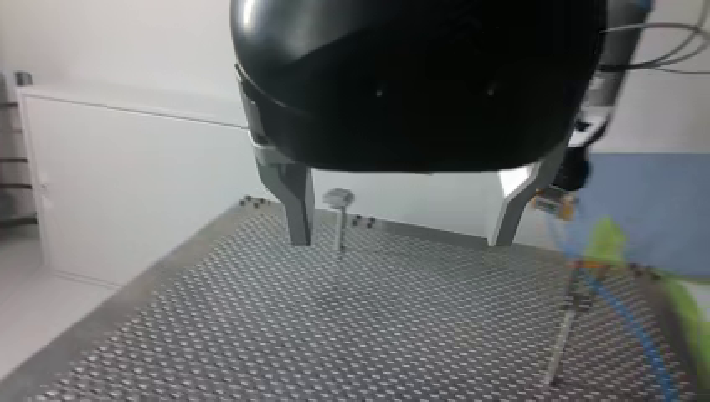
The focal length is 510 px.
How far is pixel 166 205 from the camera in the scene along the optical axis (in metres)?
1.685

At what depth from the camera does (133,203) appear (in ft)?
5.624

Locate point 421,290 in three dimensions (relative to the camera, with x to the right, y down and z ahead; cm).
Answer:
(9.5, 11.7, 80.4)

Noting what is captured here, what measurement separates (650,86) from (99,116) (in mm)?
1636

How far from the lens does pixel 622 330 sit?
0.757 meters

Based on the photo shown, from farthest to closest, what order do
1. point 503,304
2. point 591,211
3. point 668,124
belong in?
1. point 668,124
2. point 591,211
3. point 503,304

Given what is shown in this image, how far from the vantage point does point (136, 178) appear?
1675mm

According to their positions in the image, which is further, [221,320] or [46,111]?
[46,111]

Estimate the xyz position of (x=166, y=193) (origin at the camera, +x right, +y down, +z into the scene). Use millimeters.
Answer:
(-635, -77, 1668)

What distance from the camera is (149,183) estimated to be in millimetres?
1667

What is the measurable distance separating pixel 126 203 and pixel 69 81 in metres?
0.539

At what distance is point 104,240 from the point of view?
5.914 ft

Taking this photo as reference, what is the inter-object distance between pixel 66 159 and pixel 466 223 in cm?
133.5

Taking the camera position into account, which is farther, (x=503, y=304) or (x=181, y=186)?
(x=181, y=186)

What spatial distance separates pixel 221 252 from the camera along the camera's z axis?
33.66 inches

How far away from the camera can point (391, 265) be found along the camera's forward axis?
872mm

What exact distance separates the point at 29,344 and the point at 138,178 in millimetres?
615
